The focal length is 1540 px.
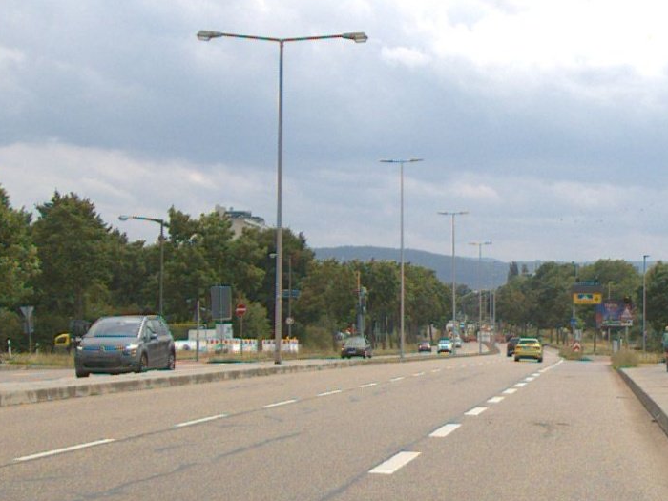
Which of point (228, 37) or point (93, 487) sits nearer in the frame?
point (93, 487)

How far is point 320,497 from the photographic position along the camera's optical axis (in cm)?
1336

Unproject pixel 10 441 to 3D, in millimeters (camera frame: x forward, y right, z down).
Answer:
(18557, -3832, 2163)

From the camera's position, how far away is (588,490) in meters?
14.5

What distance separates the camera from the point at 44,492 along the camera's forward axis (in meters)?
13.2

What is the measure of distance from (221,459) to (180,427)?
4.98 m

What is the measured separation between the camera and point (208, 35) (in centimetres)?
5091

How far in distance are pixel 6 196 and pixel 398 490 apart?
54542 millimetres

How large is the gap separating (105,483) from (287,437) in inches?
262

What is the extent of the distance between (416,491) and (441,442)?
6.40 m

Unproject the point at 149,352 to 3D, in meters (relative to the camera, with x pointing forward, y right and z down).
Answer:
(42.12, -4.98, 2.64)

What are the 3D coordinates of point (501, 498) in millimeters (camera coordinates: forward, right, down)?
(13612, 1495, 2111)

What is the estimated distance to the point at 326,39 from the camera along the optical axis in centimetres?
5020

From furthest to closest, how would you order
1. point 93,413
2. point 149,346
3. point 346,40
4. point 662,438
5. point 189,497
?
point 346,40 > point 149,346 > point 93,413 > point 662,438 > point 189,497

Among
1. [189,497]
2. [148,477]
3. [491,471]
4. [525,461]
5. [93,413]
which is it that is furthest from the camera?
[93,413]

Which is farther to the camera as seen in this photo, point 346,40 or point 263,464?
point 346,40

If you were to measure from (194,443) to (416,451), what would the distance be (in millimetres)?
2835

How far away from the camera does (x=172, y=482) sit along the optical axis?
47.0 feet

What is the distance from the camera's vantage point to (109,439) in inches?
759

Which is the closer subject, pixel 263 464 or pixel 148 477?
pixel 148 477

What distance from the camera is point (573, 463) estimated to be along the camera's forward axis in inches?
687

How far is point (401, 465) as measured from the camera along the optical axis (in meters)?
16.7

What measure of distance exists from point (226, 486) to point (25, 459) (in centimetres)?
330
